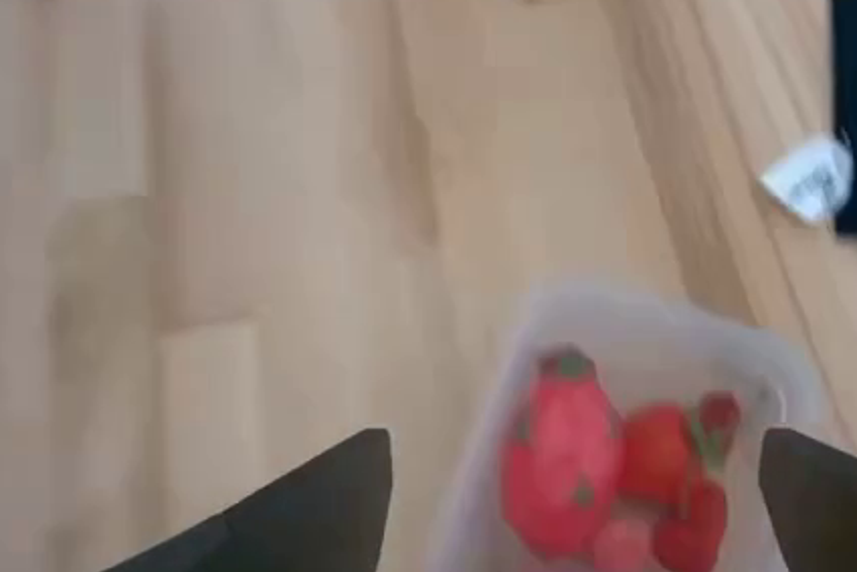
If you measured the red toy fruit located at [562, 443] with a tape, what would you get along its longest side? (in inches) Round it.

3

